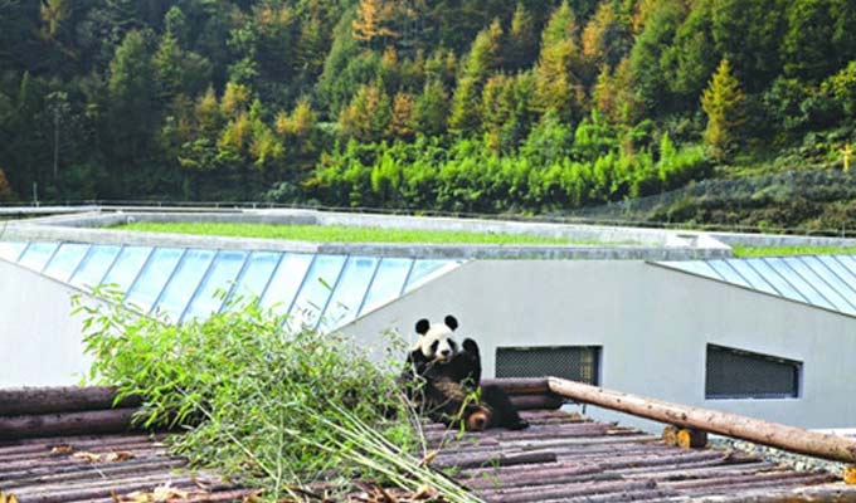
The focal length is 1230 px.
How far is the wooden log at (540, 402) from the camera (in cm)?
860.2
